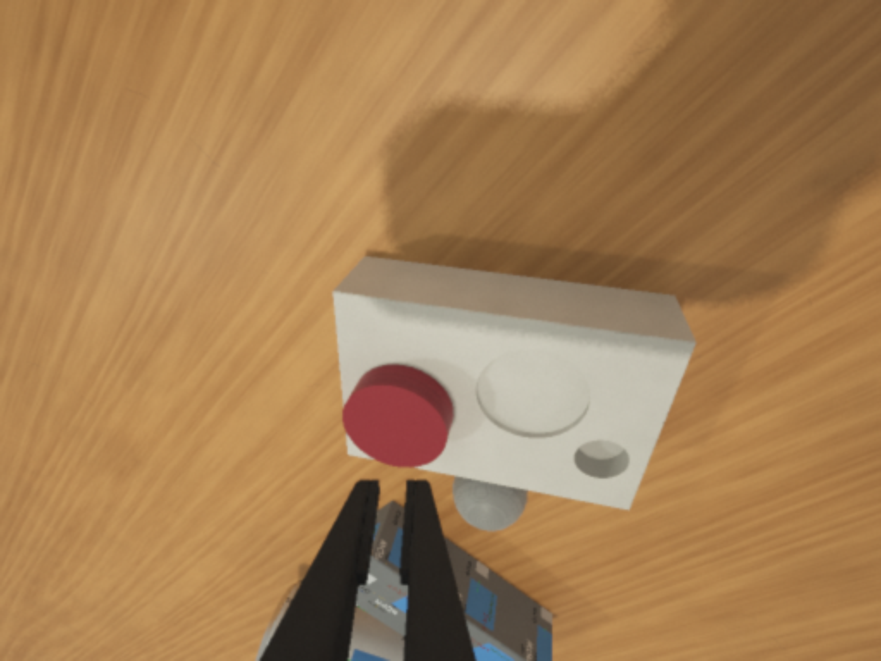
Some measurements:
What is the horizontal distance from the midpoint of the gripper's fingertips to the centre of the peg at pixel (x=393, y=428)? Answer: 0.054 m
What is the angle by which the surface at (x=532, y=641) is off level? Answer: 90 degrees
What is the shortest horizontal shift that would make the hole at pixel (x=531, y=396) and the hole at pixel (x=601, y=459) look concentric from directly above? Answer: 0.044 m
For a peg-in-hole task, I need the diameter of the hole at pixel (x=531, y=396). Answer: 0.046 m
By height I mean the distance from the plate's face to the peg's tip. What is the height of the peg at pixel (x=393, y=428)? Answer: 0.014 m
